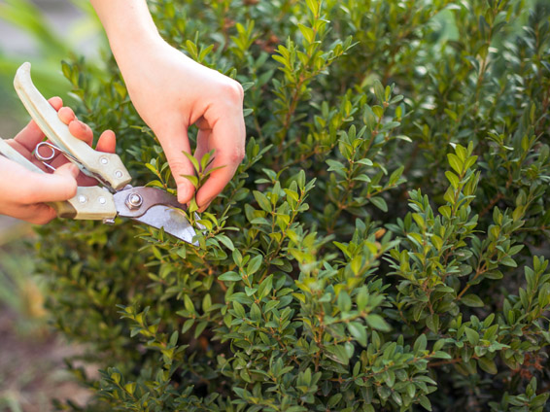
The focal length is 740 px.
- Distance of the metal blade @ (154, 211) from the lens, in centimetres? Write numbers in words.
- fifty-two centimetres
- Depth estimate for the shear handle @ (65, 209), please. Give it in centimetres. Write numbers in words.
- fifty centimetres
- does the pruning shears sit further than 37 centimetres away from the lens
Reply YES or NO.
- YES
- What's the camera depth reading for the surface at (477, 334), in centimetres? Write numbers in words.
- forty-eight centimetres
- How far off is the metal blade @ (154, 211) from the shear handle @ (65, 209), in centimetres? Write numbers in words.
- six centimetres
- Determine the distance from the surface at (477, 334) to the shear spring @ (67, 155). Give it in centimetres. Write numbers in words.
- thirty-one centimetres
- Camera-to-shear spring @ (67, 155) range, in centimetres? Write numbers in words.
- fifty-three centimetres
